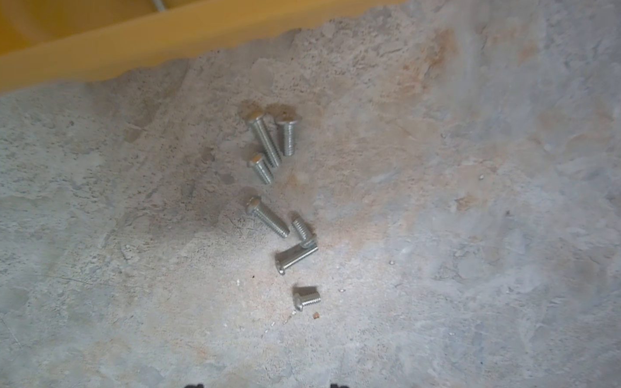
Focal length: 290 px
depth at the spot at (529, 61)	0.13 meters
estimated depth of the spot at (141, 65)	0.11 meters
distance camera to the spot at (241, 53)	0.12 meters
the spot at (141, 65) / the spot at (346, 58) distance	0.08 meters
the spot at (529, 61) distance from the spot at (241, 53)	0.11 meters
